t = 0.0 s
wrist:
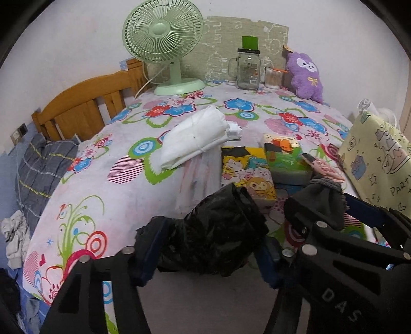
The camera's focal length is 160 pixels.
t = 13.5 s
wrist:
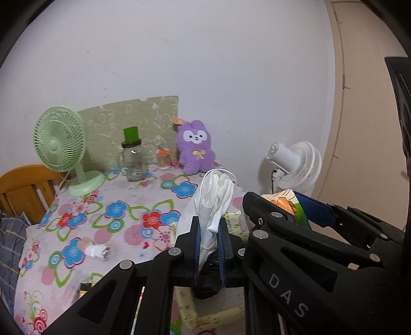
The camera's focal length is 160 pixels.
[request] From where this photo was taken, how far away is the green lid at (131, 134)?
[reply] Maybe 46.0 centimeters.
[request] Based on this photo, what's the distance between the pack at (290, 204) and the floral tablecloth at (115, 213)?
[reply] roughly 41.4 centimeters
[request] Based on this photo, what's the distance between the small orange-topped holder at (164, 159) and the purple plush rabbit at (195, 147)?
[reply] Best guess: 13.4 centimeters.
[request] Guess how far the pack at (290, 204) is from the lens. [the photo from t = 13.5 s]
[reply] The pack at (290, 204) sits about 12.3 centimeters away.
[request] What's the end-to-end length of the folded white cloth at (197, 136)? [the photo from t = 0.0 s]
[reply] I'd put the folded white cloth at (197, 136) at 8.6 centimeters.
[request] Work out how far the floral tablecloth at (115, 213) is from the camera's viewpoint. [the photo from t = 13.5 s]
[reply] About 37.5 centimeters.
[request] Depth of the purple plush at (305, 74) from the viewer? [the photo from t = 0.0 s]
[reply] Its depth is about 37.4 centimeters.
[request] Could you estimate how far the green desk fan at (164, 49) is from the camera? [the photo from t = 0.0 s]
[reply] That's 28.8 centimeters.
